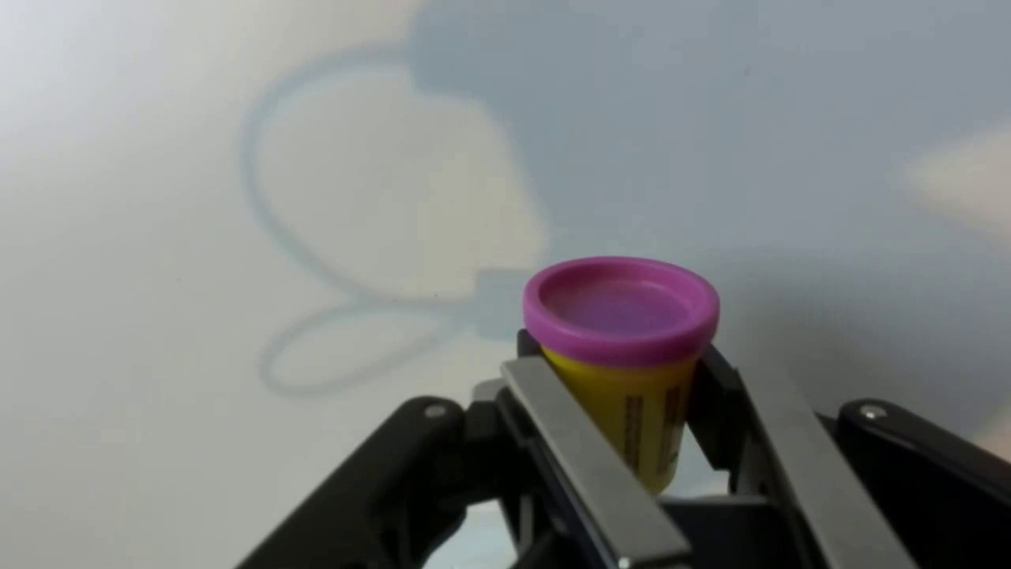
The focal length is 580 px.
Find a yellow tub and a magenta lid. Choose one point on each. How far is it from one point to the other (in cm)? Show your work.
Yellow tub: pixel (636, 392), depth ≈ 12.9 cm
Magenta lid: pixel (622, 313), depth ≈ 14.3 cm
Offset in the image plane ≈ 1.7 cm
Depth offset = 14.3 - 12.9 = 1.4 cm
Total distance = sqrt(offset in the image plane^2 + depth offset^2) = sqrt(1.7^2 + 1.4^2) = 2.2 cm
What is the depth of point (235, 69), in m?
0.219
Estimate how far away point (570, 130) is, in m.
0.197
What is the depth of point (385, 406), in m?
0.253
